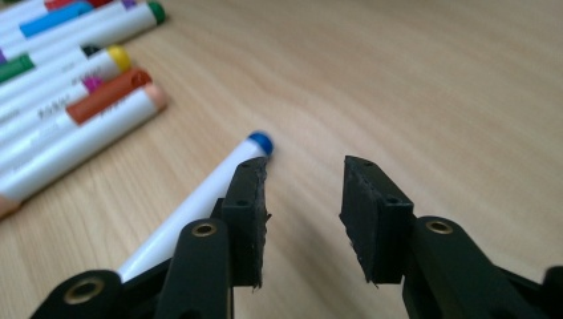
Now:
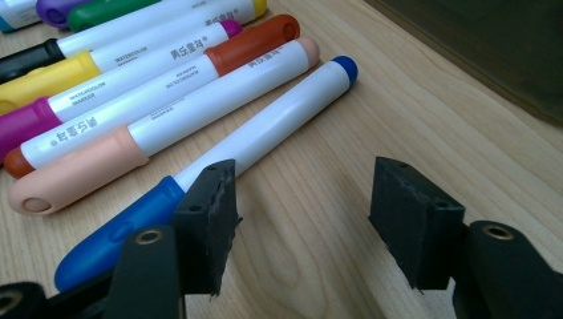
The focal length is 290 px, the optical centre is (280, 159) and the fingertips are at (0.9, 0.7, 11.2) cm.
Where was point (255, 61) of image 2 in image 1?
[105, 111]
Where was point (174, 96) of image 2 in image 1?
[34, 149]
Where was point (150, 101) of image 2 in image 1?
[14, 156]
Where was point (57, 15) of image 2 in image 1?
out of view
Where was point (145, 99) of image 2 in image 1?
[10, 155]
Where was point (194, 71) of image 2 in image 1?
[54, 126]
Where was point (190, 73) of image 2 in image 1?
[51, 128]
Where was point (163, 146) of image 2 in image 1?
[31, 193]
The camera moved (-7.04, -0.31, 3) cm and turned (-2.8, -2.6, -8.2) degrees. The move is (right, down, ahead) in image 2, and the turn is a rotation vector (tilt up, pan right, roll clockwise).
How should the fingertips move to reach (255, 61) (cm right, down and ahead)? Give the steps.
Match in image 1: (105, 111)
Lens distortion: small
Without the rotation = (105, 111) rotated by (2.8, 2.6, 8.2) degrees = (130, 74)
Disparity in x = 130 - 255 = -125 px
Pixels from centre = 130 - 280 = -150 px
Depth = (focal length × move right - pixels from centre × move ahead) / disparity = (290 × (-7.04) - (-150) × 3) / (-125) = (-2041.6 - (-450)) / (-125) = -1591.6 / (-125) = 12.7 cm
Right of the camera = (x - centre x) × depth / focal length = (255 - 280) × 12.7 / 290 = -1.1 cm
Down from the camera = (y - centre y) × depth / focal length = (61 - 159) × 12.7 / 290 = -4.3 cm
Offset = (right, down, depth) - fingertips = (-1.1, -4.3, 12.7) - (0.9, 0.7, 11.2) = (-2.0, -5.0, 1.5) cm
Would closing now pinch that exact spot? no
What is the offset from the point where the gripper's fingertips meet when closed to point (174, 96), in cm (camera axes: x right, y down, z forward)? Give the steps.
Match in image 1: (34, 149)
Lens distortion: small
Without the rotation = (34, 149) rotated by (2.8, 2.6, 8.2) degrees = (59, 102)
Disparity in x = 59 - 174 = -115 px
Pixels from centre = 59 - 280 = -221 px
Depth = (focal length × move right - pixels from centre × move ahead) / disparity = (290 × (-7.04) - (-221) × 3) / (-115) = (-2041.6 - (-663)) / (-115) = -1378.6 / (-115) = 12.0 cm
Right of the camera = (x - centre x) × depth / focal length = (174 - 280) × 12.0 / 290 = -4.4 cm
Down from the camera = (y - centre y) × depth / focal length = (96 - 159) × 12.0 / 290 = -2.6 cm
Offset = (right, down, depth) - fingertips = (-4.4, -2.6, 12.0) - (0.9, 0.7, 11.2) = (-5.3, -3.3, 0.8) cm
Would closing now pinch that exact spot? no
